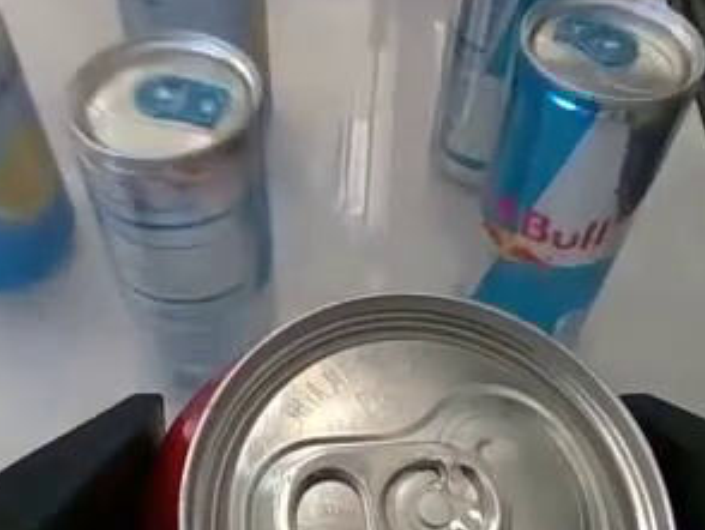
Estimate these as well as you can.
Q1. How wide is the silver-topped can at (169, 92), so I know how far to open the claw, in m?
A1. 0.048 m

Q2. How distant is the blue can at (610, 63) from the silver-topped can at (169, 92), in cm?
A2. 12.3 cm

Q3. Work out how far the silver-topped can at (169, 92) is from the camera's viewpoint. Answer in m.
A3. 0.209 m

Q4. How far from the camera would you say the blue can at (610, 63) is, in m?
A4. 0.218 m

